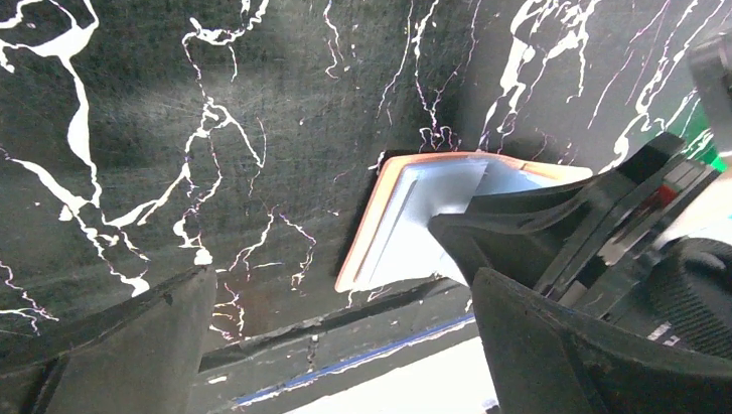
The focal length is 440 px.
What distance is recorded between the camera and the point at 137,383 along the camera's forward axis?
0.092 m

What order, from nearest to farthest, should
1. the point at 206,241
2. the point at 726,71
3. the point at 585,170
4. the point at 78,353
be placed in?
1. the point at 78,353
2. the point at 726,71
3. the point at 206,241
4. the point at 585,170

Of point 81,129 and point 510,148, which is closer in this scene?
point 81,129

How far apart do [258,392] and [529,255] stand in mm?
254

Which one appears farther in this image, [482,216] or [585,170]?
[585,170]

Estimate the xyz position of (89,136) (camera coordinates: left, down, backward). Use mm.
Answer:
(97, -25, -149)

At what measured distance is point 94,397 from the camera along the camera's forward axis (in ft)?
0.250

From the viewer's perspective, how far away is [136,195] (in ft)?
0.569

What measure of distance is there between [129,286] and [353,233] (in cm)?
12.2

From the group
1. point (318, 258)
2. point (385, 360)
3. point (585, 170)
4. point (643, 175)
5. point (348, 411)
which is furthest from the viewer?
point (348, 411)

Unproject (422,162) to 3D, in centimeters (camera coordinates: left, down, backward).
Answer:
(-3.0, -2.3, -23.2)

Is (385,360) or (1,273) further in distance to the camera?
(385,360)

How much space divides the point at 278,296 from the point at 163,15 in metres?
0.176

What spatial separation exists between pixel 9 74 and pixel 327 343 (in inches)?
10.93

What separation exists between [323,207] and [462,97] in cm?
9.0

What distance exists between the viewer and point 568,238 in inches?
7.53

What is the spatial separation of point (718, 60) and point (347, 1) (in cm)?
11.8

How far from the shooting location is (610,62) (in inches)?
10.19

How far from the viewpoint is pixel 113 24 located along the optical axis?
0.130 m

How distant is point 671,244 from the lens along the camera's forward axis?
168mm

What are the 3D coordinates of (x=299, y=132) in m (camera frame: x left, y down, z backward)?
(0.029, -0.032, -0.190)

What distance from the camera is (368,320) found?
1.159 feet

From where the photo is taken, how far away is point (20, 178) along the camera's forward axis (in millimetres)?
147
